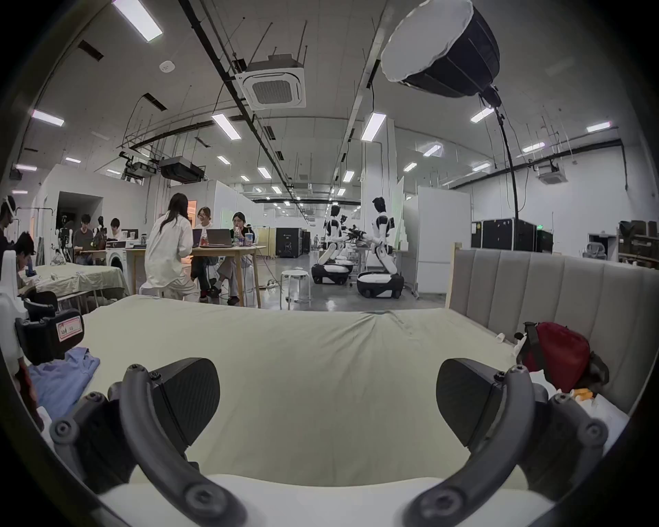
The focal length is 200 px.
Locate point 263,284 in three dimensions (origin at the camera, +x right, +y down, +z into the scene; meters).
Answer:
(-1.153, 0.360, 3.249)

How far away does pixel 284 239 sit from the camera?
7680mm

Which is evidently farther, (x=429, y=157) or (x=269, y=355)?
(x=429, y=157)

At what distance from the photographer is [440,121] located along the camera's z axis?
4338 millimetres

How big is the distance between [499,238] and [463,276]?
3336 millimetres

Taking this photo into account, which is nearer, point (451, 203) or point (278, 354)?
point (278, 354)

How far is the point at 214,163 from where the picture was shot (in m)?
6.168

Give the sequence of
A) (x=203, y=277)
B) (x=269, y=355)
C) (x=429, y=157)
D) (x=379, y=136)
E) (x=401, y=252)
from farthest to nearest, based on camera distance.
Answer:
(x=429, y=157) > (x=379, y=136) > (x=401, y=252) > (x=203, y=277) > (x=269, y=355)

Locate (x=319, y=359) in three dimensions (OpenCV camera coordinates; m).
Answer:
(-0.030, 0.283, 0.534)

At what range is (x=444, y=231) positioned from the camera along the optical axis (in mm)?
2698

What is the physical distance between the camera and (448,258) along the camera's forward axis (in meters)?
2.740

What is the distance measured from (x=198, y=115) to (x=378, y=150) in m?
5.471

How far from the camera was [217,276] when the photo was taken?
2535 millimetres

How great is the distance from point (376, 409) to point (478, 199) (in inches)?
321.76

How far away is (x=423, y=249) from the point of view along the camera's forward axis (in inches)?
109.29

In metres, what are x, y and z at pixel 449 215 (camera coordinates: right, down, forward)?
(1.895, -0.762, 2.659)

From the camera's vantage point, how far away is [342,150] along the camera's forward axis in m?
6.133

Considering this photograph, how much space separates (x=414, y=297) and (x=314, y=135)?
6.248 m

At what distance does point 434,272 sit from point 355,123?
5.454m

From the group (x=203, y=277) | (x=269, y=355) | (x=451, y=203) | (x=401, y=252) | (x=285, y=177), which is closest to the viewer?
(x=269, y=355)

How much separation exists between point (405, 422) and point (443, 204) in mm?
3141

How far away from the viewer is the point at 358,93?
3.117m

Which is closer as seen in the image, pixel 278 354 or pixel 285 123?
pixel 278 354
